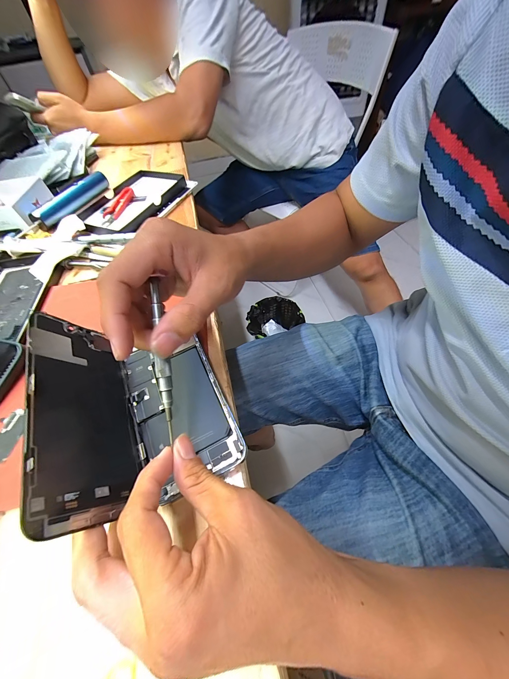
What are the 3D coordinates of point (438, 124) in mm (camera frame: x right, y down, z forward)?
(140, -164, 194)

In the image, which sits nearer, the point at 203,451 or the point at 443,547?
the point at 203,451

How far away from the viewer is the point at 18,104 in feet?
1.68

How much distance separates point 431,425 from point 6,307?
0.53 meters

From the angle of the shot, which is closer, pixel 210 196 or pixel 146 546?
pixel 146 546

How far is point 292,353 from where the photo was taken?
389mm

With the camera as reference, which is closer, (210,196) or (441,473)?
(441,473)

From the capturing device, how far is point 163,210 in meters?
0.42

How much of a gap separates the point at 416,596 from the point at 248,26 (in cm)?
93.2

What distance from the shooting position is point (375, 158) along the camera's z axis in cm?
27.0

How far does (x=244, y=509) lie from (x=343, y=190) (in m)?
0.36

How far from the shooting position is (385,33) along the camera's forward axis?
691 mm

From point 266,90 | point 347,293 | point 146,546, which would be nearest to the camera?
point 146,546

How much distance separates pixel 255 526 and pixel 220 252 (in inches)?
6.73

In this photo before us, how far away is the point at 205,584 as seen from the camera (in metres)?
0.11

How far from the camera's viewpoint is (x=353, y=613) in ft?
0.40

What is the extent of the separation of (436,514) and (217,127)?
919mm

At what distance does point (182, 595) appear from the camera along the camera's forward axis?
0.10 metres

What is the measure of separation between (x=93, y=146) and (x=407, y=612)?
0.82m

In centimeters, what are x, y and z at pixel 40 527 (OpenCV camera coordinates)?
(-10.2, 9.0, 12.2)

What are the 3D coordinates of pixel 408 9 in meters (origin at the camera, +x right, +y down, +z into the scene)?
(0.664, -1.421, 1.100)

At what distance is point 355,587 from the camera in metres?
0.13

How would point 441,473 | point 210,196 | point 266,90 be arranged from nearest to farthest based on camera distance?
point 441,473, point 266,90, point 210,196
